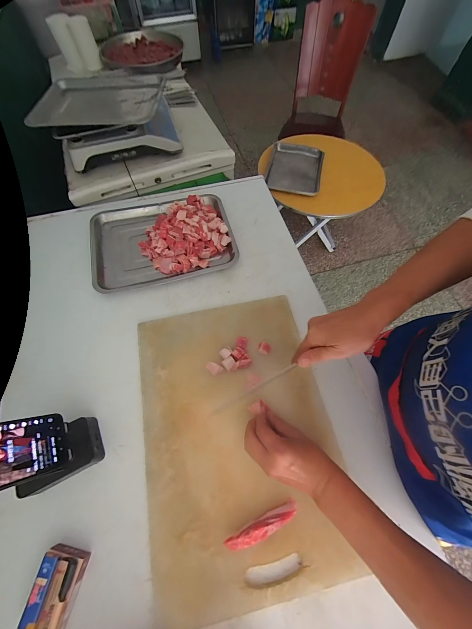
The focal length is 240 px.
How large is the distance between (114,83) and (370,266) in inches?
62.90

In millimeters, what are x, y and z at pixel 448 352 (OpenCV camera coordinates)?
(259, 46, 297)

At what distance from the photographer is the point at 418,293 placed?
0.329 metres

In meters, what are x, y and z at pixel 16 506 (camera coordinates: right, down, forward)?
(-0.363, 0.317, 0.403)

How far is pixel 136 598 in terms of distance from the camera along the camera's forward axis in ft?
1.165

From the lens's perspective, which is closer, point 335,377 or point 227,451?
point 227,451

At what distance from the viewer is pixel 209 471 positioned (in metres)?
0.411

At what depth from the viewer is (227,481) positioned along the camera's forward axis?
0.404 metres

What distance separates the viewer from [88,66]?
1020 millimetres

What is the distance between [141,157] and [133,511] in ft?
2.871

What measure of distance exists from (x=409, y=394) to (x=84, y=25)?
1.612 metres

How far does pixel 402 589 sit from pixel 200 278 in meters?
0.554

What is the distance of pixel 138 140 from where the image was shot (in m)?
0.698

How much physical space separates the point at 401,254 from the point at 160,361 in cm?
178.8

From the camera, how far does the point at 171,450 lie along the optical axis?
42.2 centimetres

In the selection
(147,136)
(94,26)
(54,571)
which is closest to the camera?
(54,571)

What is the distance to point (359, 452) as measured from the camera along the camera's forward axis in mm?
429

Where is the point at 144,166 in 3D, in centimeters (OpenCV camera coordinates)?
(-27.9, -45.2, 74.2)

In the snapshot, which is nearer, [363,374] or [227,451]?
[227,451]

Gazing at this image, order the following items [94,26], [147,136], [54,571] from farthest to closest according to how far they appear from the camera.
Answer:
[94,26] → [147,136] → [54,571]

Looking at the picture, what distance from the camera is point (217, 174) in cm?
82.6

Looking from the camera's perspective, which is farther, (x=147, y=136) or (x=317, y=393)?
(x=147, y=136)

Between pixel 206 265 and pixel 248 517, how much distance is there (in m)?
0.488
